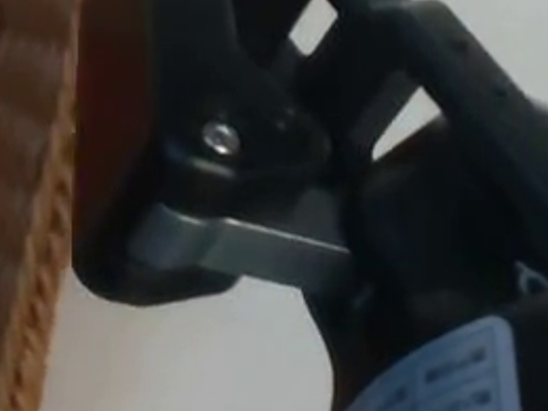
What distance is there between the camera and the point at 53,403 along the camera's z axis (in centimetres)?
51.0

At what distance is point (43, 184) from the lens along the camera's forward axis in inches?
15.41

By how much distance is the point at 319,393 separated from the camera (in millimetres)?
537

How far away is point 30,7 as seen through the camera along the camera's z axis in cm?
39.9

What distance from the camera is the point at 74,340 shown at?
0.498m
